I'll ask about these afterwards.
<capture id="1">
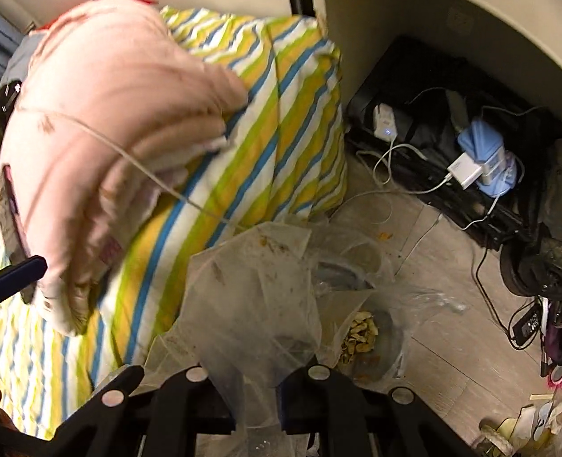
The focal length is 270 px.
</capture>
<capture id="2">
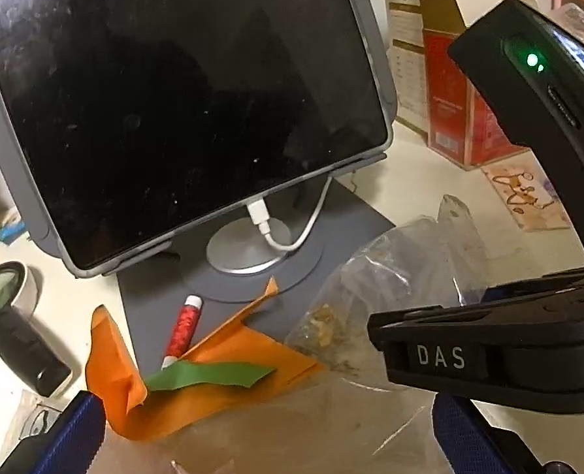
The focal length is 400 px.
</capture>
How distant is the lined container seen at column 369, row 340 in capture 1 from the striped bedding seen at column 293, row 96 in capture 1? 12.9 inches.
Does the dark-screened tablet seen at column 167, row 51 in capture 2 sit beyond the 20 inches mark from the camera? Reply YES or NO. NO.
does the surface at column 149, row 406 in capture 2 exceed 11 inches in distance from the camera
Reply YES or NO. NO.
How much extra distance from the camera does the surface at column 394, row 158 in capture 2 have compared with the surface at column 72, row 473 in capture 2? 12.2 inches.
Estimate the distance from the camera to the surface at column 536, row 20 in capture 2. 3.0 inches.
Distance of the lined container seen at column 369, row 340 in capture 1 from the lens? 12.9 inches.
